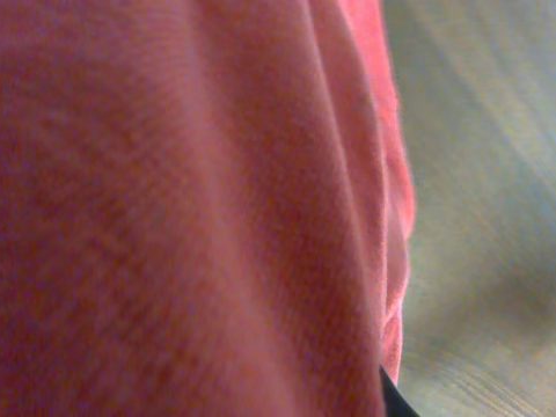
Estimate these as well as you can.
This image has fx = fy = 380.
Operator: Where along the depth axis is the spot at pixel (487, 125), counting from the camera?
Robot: About 36.4 cm.
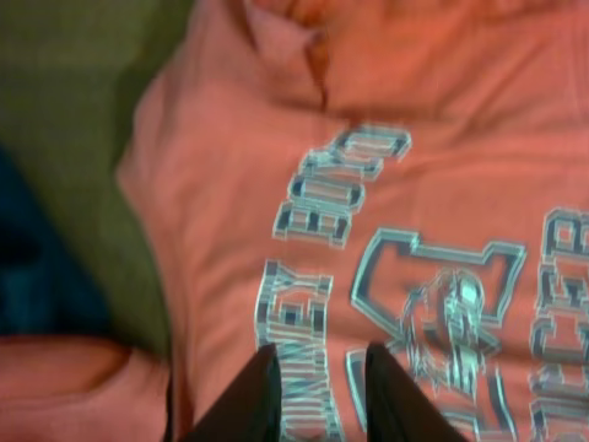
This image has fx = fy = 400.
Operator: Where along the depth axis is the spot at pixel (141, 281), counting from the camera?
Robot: About 25.3 cm.
